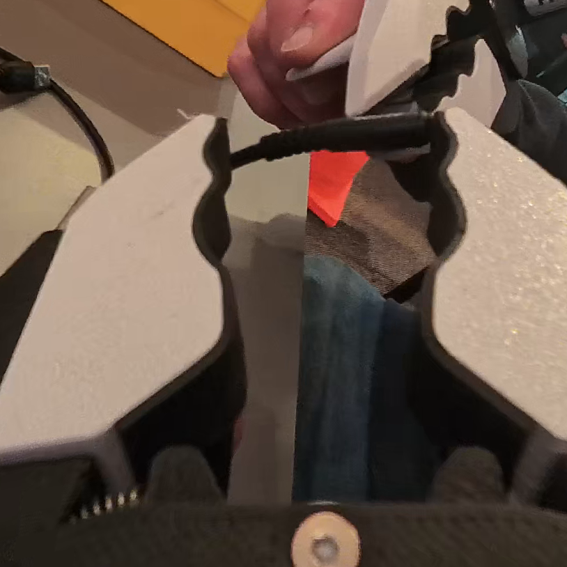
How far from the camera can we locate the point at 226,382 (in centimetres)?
7.8

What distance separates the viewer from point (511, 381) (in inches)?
2.73

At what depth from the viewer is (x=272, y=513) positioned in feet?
0.189

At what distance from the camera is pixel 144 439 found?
0.234ft

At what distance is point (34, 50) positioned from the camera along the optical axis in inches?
11.36

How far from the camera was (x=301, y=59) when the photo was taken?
6.57 inches
